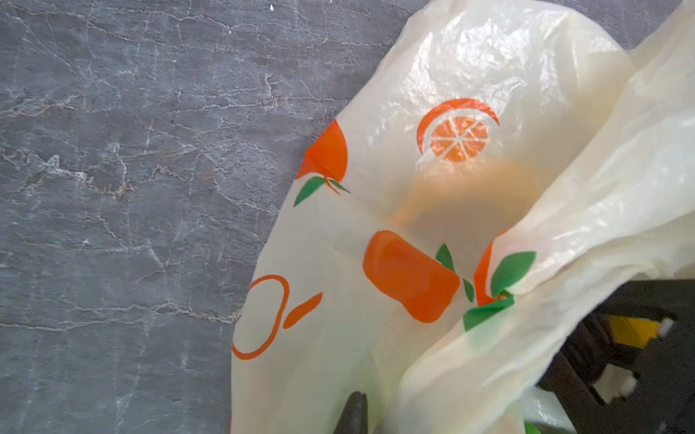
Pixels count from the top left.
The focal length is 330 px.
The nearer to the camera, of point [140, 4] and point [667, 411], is point [667, 411].
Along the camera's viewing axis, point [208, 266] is seven inches out.
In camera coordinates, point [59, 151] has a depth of seven inches.
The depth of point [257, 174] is eight inches.
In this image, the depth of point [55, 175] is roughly seven inches.
